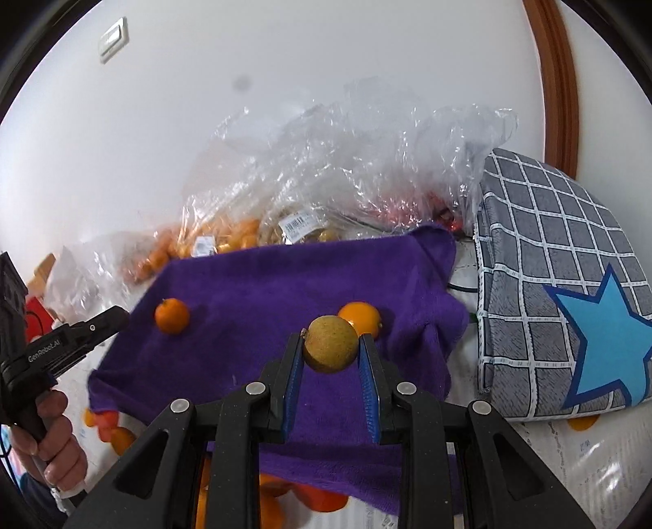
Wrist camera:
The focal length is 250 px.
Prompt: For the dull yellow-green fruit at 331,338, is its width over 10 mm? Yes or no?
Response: Yes.

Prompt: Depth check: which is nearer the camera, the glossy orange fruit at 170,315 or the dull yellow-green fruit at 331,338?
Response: The dull yellow-green fruit.

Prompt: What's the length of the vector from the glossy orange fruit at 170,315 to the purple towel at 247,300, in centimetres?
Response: 9 cm.

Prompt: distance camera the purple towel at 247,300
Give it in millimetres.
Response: 264 mm.

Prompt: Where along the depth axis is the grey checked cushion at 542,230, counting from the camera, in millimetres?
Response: 188 mm.

